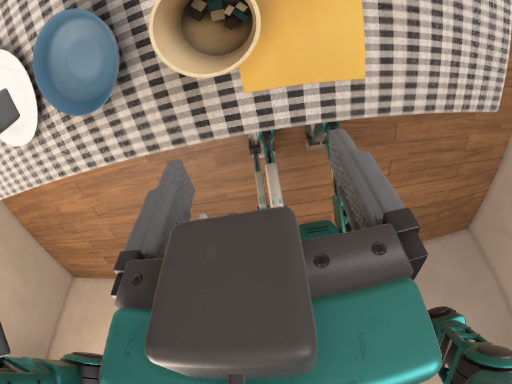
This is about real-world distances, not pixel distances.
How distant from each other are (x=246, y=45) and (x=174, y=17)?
3.95 inches

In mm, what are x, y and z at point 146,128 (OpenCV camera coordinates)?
(-185, -107, 378)

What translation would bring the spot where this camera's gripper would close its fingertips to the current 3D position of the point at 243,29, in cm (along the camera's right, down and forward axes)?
(-1.7, -19.8, 12.2)

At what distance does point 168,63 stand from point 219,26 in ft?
0.383

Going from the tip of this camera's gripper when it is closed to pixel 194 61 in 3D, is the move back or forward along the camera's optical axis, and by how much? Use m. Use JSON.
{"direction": "forward", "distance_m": 0.101}

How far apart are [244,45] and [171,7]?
0.104 m

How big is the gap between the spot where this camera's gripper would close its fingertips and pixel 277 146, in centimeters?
110.4

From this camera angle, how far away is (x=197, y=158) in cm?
126.9

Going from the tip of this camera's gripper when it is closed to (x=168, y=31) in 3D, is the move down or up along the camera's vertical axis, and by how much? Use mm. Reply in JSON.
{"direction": "up", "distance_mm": 167}

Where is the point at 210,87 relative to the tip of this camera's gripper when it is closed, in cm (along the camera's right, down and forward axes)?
(-6.9, -13.6, 18.3)

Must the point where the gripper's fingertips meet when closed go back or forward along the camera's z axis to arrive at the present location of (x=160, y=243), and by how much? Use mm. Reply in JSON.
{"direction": "back", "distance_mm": 48}

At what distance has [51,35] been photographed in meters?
0.227

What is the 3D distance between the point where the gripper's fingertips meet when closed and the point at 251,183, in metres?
1.235

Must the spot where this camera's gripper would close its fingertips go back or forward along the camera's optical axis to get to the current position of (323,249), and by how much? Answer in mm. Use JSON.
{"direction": "back", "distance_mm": 87}

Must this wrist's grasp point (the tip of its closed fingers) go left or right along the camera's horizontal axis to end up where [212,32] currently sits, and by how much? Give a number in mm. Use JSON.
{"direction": "left", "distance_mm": 59}

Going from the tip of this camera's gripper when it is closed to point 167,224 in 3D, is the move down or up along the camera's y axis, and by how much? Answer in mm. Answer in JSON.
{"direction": "down", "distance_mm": 36}

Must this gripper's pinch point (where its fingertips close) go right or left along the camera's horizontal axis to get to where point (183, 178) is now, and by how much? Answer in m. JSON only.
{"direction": "left", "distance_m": 0.047}

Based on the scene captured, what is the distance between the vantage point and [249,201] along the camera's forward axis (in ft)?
4.864

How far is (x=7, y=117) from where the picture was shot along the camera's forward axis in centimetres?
10.7

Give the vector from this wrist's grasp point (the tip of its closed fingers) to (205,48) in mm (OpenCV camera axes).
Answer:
(-70, -179, 138)
